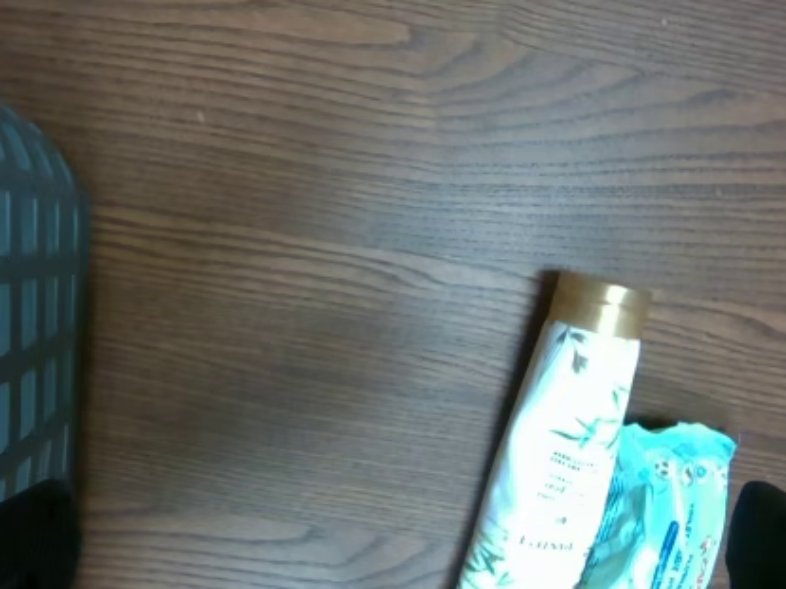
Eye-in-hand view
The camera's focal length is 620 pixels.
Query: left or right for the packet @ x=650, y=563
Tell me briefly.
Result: Right for the packet @ x=650, y=563.
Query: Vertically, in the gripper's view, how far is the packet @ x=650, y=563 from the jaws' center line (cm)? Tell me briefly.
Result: A correction of 20.1 centimeters down.
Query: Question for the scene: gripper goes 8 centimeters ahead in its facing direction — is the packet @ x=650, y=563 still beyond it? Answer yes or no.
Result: yes
